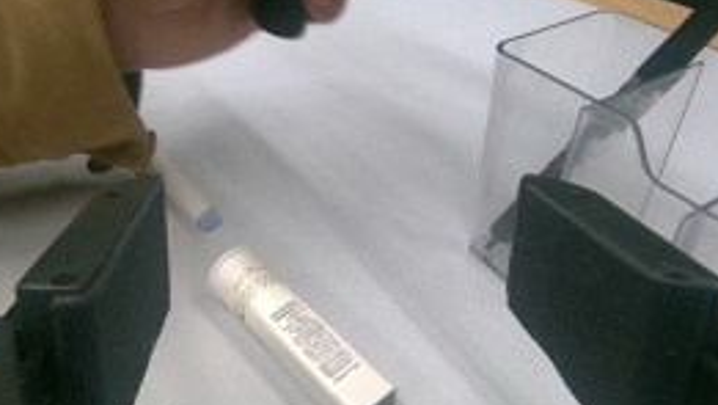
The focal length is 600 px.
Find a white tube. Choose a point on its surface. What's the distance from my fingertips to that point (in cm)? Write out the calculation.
Where the fingertips would meet: pixel (325, 213), depth ≈ 11.2 cm
White tube: pixel (301, 337), depth ≈ 22.0 cm
Ahead = object depth − fingertip depth = 22.0 − 11.2 = 10.8 cm
Right of the fingertips ≈ 0.0 cm
Down from the fingertips ≈ 5.2 cm
Distance = √(ahead² + right² + down²) = √(10.8² + 0.0² + 5.2²) = 12.0 cm
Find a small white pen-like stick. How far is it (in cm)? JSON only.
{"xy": [185, 202], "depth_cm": 30.5}
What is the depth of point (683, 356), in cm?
6.8
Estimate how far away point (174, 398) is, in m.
0.227
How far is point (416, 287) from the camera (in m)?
0.263
